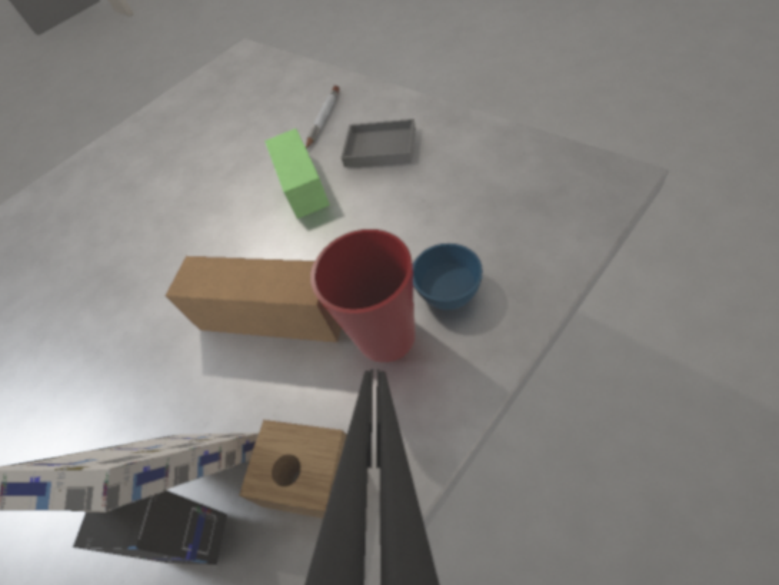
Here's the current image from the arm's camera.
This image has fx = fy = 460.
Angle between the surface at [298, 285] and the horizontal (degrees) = 0
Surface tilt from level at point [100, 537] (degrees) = 0
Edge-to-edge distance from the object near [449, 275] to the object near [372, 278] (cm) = 1.3
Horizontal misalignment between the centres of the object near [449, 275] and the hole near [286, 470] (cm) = 20.9
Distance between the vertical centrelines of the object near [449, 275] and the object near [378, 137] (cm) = 23.2
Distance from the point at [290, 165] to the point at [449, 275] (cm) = 22.5
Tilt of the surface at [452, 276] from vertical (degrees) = 90
